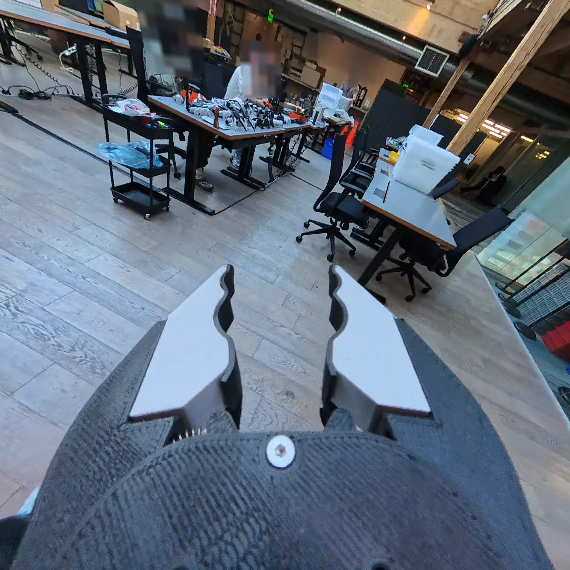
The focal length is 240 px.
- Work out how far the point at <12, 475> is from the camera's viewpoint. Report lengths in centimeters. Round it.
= 80
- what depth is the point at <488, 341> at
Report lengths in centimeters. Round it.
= 234
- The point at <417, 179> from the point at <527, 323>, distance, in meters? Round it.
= 2.18
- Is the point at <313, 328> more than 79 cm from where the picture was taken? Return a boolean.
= true
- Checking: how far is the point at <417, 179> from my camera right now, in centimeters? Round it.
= 275
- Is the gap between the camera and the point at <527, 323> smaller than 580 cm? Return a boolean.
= true
